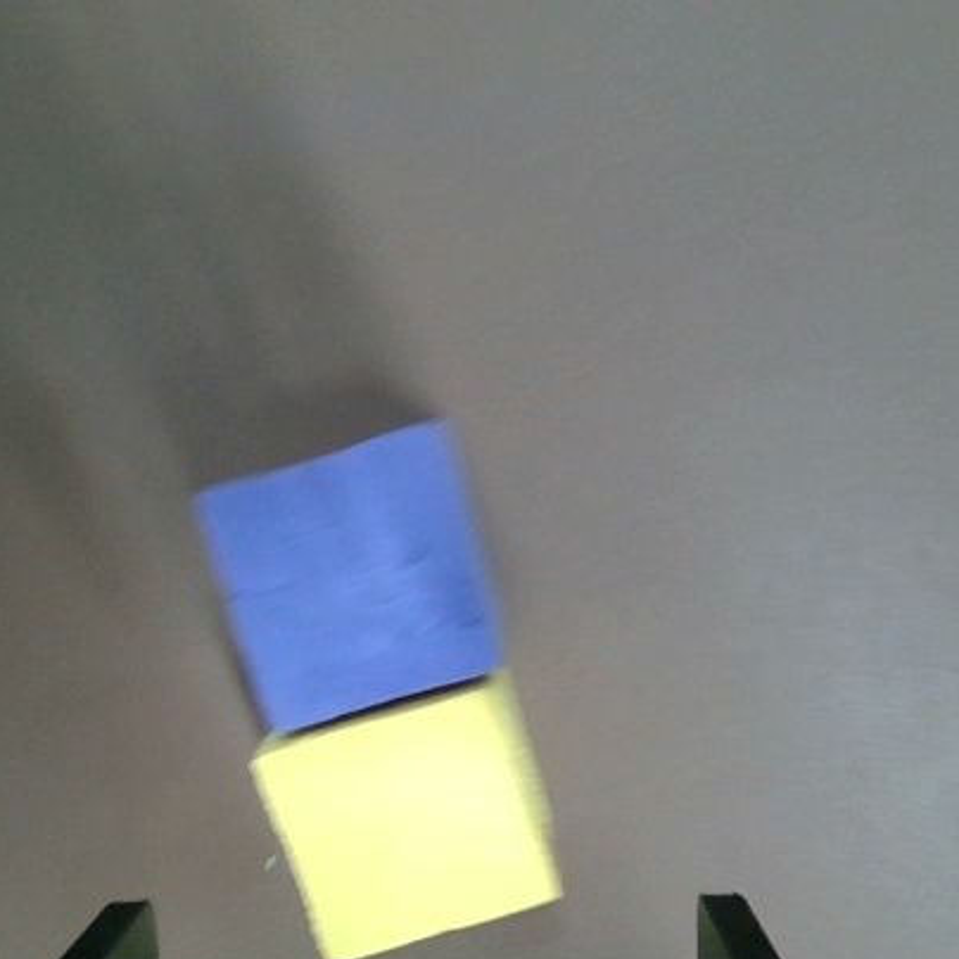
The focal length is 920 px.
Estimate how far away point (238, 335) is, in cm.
27.0
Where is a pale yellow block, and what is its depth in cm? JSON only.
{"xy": [407, 808], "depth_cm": 22.9}
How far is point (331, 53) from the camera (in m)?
0.255
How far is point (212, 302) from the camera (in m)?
0.268
